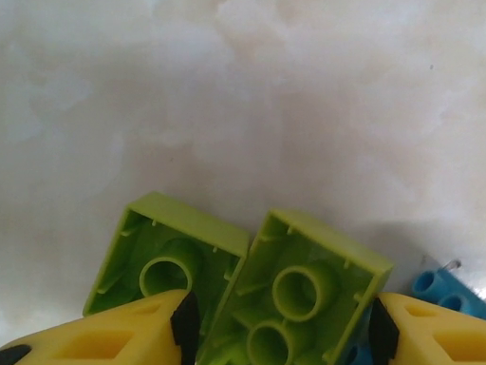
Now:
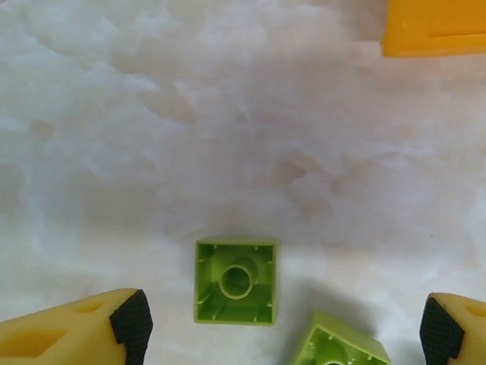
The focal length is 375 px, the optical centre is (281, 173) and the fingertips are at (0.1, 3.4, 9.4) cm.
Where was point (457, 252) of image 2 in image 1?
[468, 87]
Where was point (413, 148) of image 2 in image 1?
out of view
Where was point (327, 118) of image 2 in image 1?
out of view
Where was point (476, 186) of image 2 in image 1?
out of view
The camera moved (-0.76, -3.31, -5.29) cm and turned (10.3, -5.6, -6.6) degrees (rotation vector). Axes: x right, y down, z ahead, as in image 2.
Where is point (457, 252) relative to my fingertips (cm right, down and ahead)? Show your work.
Same point in image 1: (468, 87)
Lens distortion: small
Without the rotation = (468, 87) rotated by (-10.3, 5.6, 6.6) degrees = (517, 178)
Parallax in y = 178 - 252 = -74 px
Pixels from centre = 178 - 173 = 5 px
Depth = (focal length · move down - pixels from centre · move ahead) / parallax = (375 · (-3.31) - 5 · (-5.29)) / (-74) = (-1241.25 - (-26.45)) / (-74) = -1214.8 / (-74) = 16.4 cm
Right of the camera = (x - centre x) · depth / focal length = (457 - 281) · 16.4 / 375 = 7.7 cm
Down from the camera = (y - centre y) · depth / focal length = (252 - 173) · 16.4 / 375 = 3.5 cm
Offset = (right, down, depth) - fingertips = (7.7, 3.5, 16.4) - (0.1, 3.4, 9.4) = (7.6, 0.1, 7.0) cm
Between the fingers? no
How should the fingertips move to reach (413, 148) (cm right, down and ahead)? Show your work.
Same point in image 1: out of view, so can't triangulate
Depth by eye ≈ 16.5 cm
Right of the camera = (x - centre x) · depth / focal length = (413 - 281) · 16.5 / 375 = 5.8 cm
Down from the camera = (y - centre y) · depth / focal length = (148 - 173) · 16.5 / 375 = -1.1 cm
Offset = (right, down, depth) - fingertips = (5.8, -1.1, 16.5) - (0.1, 3.4, 9.4) = (5.7, -4.5, 7.1) cm
Between the fingers? no
